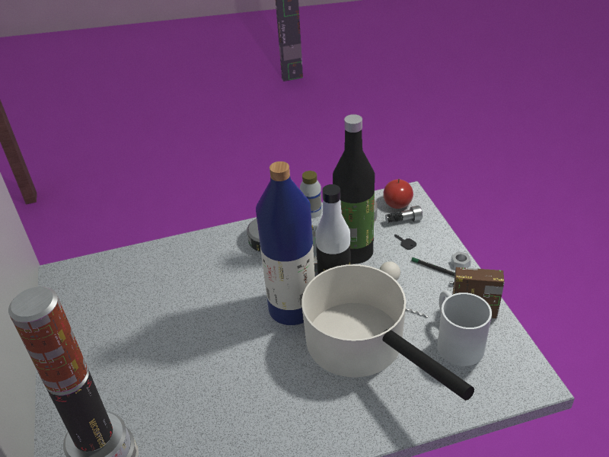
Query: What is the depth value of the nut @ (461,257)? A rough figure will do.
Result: 1.3 m.
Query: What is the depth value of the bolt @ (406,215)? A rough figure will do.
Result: 1.4 m.
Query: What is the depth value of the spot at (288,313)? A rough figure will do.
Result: 1.2 m.
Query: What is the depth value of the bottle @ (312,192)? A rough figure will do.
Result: 1.4 m.
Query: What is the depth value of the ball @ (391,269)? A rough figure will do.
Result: 1.2 m.
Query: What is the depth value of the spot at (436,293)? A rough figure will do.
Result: 1.2 m.
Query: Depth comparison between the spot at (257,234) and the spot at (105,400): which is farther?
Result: The spot at (257,234).
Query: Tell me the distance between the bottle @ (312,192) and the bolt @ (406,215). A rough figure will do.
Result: 0.2 m.
